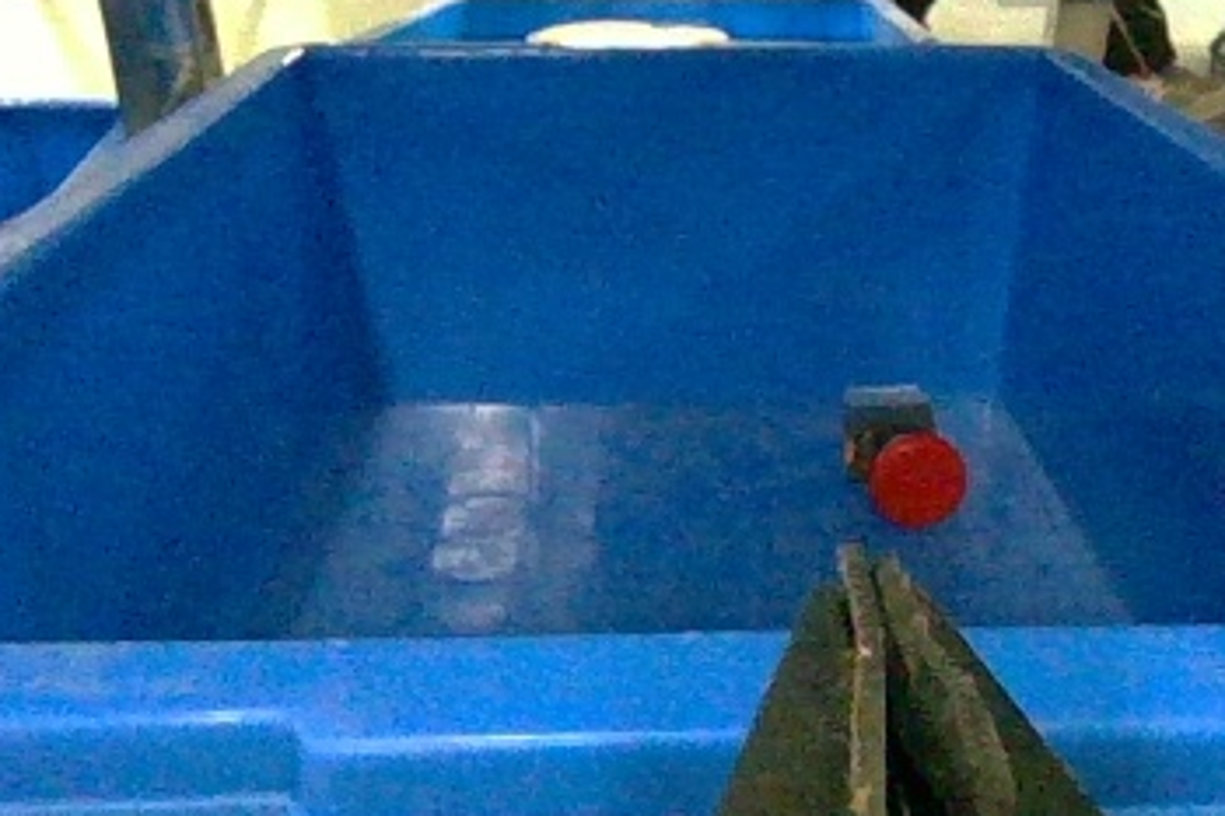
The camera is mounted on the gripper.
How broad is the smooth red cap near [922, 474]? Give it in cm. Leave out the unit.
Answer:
3.8
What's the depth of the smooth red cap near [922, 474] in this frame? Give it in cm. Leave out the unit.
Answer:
54.6
